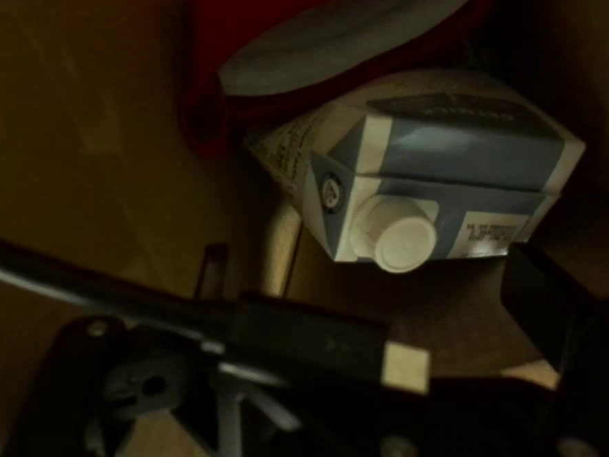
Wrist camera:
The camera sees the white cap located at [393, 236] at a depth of 19 centimeters.
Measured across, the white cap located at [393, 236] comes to 3 centimeters.
